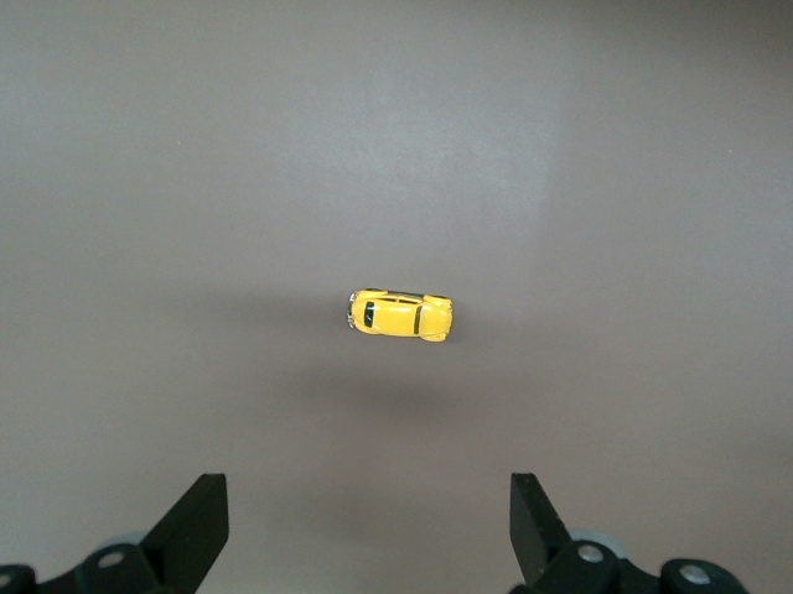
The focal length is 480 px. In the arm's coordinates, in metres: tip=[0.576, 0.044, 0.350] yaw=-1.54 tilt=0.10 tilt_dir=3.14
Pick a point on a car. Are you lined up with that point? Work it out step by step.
Car: at (399, 316)
Spot straight below the gripper: (391, 302)
Gap right in the picture ≈ 0.009 m
Gap up in the picture ≈ -0.013 m
Picture right, in the arm's axes = (cos(yaw), sin(yaw)) = (cos(-1.54), sin(-1.54)) = (0.031, -1.000)
Picture up, in the arm's axes = (-sin(yaw), cos(yaw)) = (1.000, 0.031)
Move = gap right × picture right + gap up × picture up = 0.009 × (0.031, -1.000) + (-0.013) × (1.000, 0.031) = (-0.013, -0.009) m
Goal = tip + move = (0.576, 0.044) + (-0.013, -0.009) = (0.563, 0.035) m
Length of the move = √((-0.013)² + (-0.009)²) = 0.016 m
Lined up (within 0.02 m)? 0.016 < 0.02, so yes
